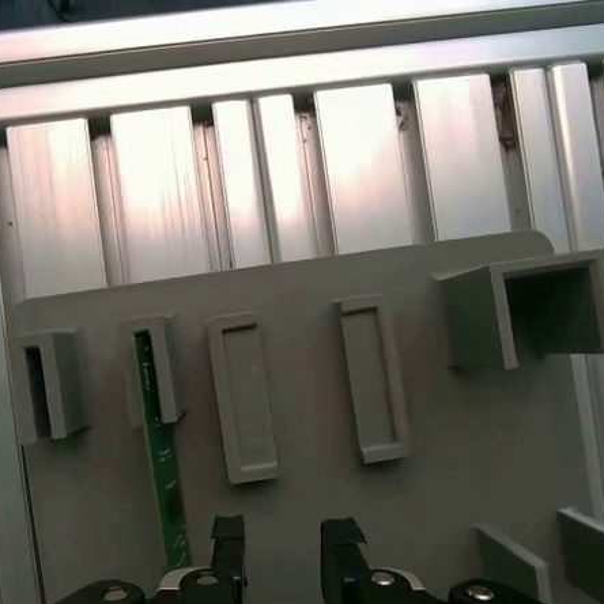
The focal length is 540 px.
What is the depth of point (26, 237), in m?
0.204
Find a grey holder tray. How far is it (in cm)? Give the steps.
Position in the image: (382, 388)
Edge pixels: (32, 514), (581, 441)
Apparent size = √((581 - 32)² + (514 - 441)²) = 554 px
Actual size ≈ 20.7 cm
Depth = focal length × actual size / apparent size = 540 × 20.7 / 554 = 20.2 cm
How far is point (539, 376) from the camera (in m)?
0.202
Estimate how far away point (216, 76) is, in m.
0.208
